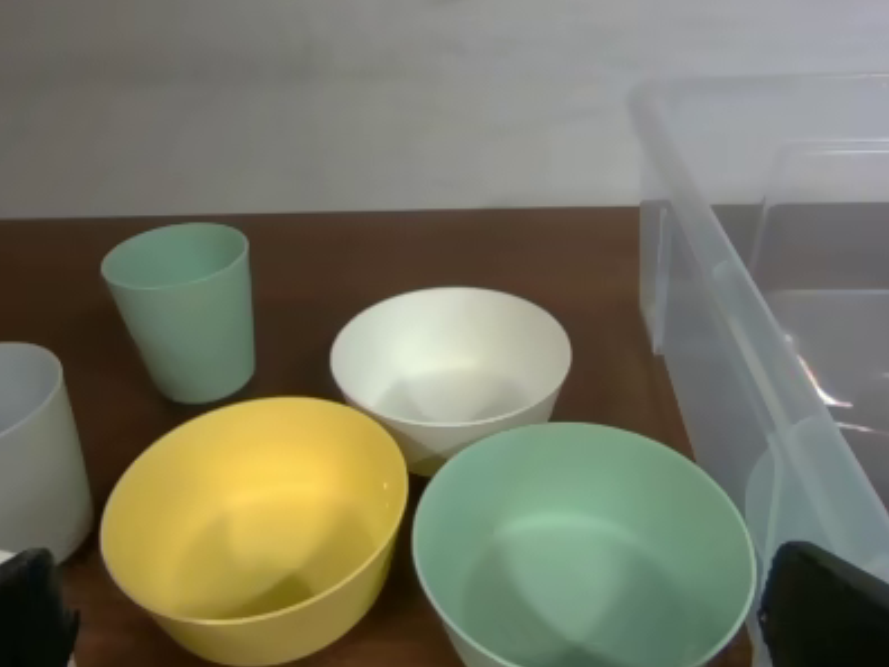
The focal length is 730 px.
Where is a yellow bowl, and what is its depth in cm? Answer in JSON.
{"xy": [259, 501], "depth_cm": 31.5}
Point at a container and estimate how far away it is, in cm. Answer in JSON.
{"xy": [584, 560], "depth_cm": 30.5}
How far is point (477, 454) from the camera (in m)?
0.297
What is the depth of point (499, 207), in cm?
62.8
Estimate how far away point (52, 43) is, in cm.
58.2
